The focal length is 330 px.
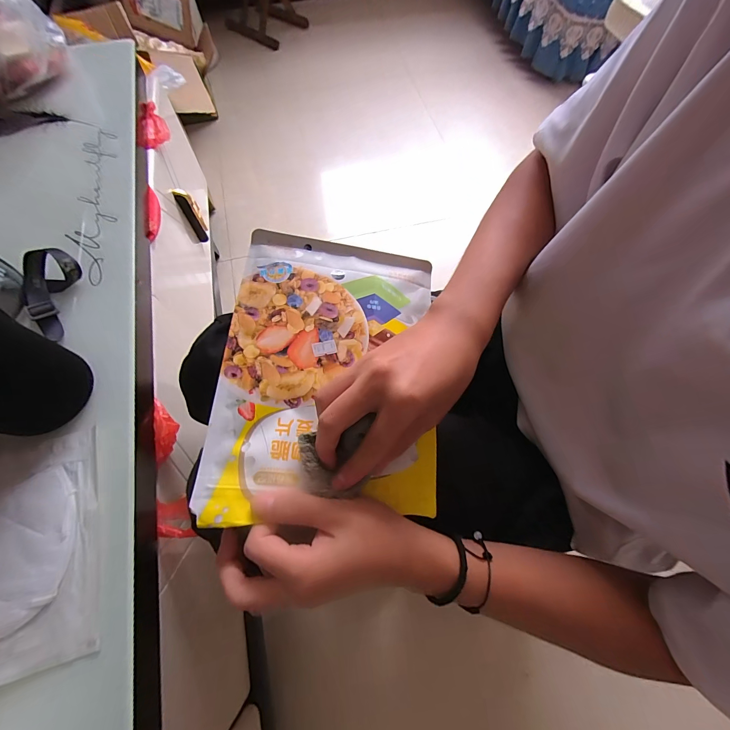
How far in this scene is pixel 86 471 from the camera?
12.58 inches

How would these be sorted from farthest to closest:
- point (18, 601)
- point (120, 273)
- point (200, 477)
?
point (120, 273) → point (18, 601) → point (200, 477)

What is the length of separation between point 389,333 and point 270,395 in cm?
11.8

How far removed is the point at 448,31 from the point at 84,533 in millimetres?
2066

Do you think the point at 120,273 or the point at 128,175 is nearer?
the point at 120,273

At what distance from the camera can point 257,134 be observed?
4.080 feet

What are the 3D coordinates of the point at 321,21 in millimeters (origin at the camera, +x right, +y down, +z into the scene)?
(-198, -1566, 1494)

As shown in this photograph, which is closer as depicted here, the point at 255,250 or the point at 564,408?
the point at 564,408

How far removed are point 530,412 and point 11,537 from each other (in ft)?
1.61

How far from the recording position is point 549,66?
4.222 ft

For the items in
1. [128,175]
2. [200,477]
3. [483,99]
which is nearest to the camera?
[200,477]

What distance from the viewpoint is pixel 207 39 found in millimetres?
1134

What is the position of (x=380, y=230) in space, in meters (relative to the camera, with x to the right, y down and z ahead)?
(0.072, -0.621, 1.510)

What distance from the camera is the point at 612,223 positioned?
0.694 feet

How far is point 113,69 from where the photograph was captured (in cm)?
61.2

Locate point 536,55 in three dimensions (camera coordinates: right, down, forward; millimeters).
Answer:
(670, -1207, 1279)

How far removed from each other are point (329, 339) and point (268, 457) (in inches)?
4.29

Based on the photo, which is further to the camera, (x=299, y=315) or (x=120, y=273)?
(x=120, y=273)

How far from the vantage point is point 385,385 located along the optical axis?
212 millimetres

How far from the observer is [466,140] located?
1381mm

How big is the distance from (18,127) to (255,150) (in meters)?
0.85

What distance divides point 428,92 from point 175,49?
0.93m

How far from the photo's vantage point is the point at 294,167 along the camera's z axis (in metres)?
1.29
